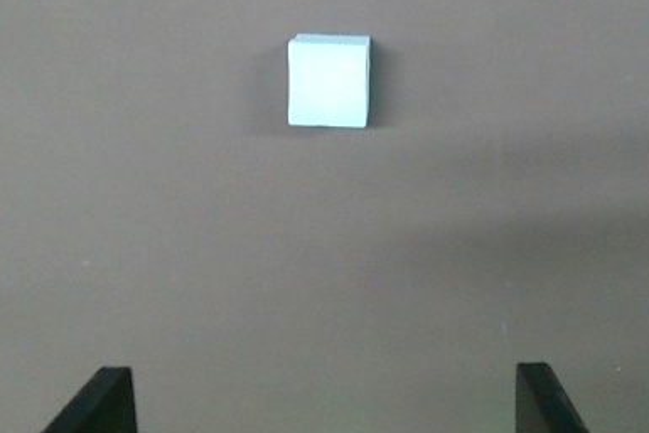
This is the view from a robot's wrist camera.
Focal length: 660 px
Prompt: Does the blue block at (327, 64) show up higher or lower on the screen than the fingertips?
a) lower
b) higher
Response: b)

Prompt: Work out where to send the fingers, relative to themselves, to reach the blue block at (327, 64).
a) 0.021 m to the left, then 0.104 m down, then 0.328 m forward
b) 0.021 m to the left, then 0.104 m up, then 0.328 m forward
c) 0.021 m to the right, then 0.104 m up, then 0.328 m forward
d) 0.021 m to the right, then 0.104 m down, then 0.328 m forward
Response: b)

